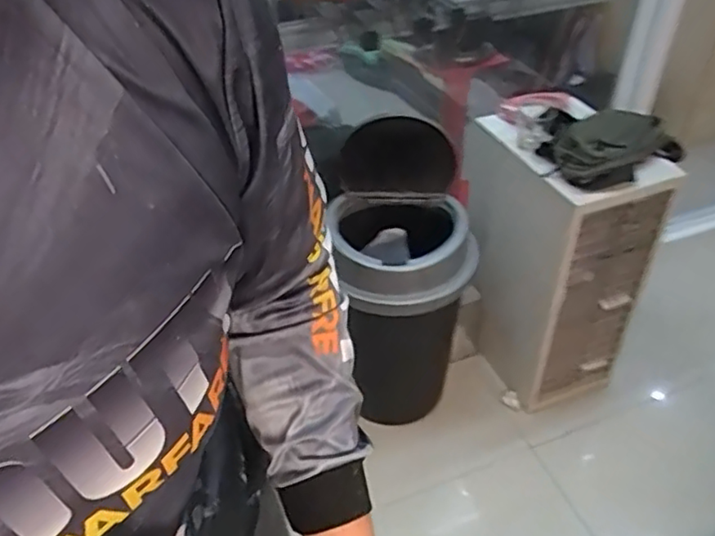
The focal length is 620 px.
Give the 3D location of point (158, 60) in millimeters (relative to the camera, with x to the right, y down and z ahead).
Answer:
(-69, -72, 215)

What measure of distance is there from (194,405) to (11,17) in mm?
167

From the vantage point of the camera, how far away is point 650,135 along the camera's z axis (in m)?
1.382

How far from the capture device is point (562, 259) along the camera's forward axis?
1.345m

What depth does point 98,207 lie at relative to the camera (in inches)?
8.38

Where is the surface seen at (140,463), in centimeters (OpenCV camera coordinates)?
(-8.9, 8.1, 25.7)

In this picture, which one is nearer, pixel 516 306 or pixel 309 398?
pixel 309 398

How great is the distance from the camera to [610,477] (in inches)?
62.63

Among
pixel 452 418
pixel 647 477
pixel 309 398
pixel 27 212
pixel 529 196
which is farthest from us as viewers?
pixel 452 418

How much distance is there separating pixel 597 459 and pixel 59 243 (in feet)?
5.469

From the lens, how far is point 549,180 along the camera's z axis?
50.86 inches

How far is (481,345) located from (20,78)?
5.646ft

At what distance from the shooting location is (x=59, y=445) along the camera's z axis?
0.736 ft

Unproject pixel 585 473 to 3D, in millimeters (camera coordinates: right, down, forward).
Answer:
(585, 527, 1602)

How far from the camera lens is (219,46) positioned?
228 millimetres

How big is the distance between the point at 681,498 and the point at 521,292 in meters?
0.643

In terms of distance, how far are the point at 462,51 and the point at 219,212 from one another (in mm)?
1813

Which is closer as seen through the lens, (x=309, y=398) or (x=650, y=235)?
(x=309, y=398)

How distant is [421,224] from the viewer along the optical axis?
153.5cm

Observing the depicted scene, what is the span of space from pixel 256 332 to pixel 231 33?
0.852ft

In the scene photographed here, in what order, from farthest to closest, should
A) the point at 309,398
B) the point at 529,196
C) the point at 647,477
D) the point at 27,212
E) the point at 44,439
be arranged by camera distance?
the point at 647,477
the point at 529,196
the point at 309,398
the point at 44,439
the point at 27,212

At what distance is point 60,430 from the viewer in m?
0.223

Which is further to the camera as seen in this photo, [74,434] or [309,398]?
[309,398]
